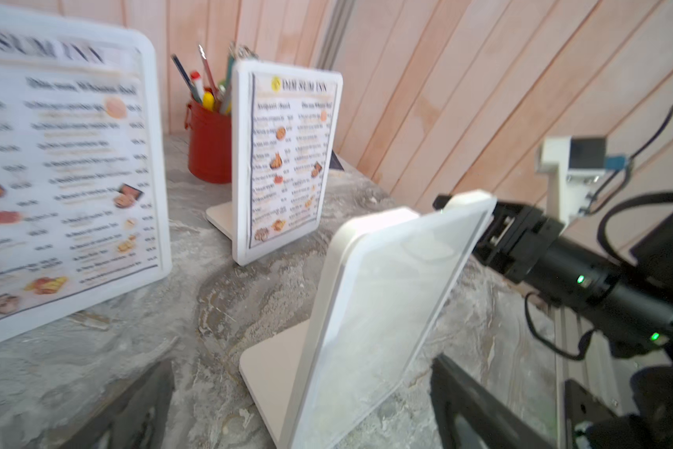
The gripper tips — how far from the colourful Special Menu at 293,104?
My estimate: 0.270 m.
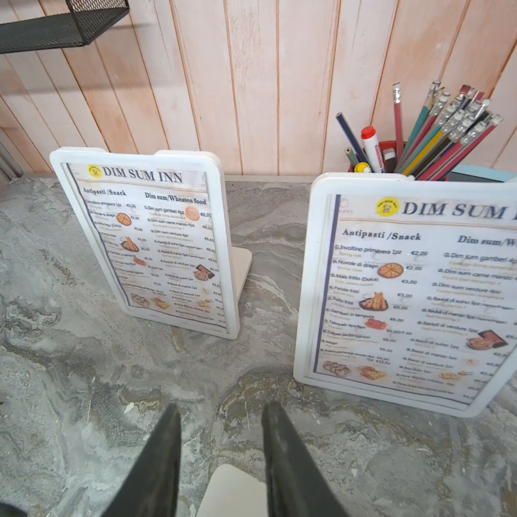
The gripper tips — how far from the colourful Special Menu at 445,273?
My estimate: 0.195 m.
